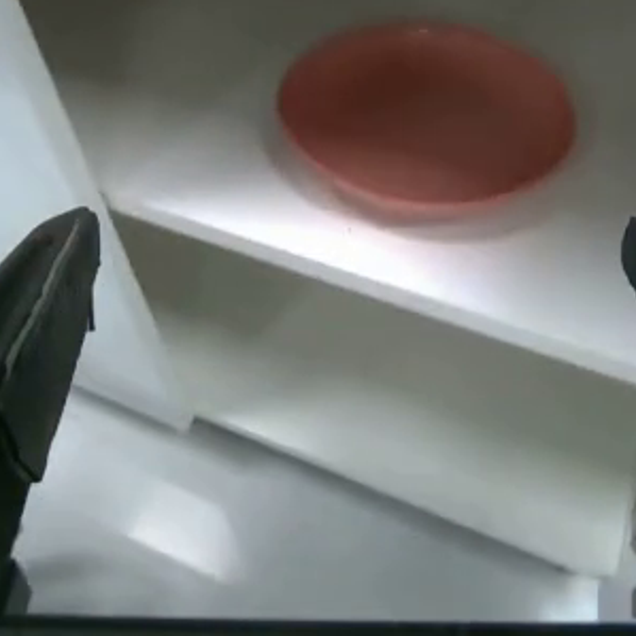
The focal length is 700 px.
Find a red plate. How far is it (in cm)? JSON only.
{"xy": [430, 109], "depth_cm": 41.7}
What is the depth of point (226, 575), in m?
0.644
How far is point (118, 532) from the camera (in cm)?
67.0
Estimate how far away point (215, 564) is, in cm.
65.0
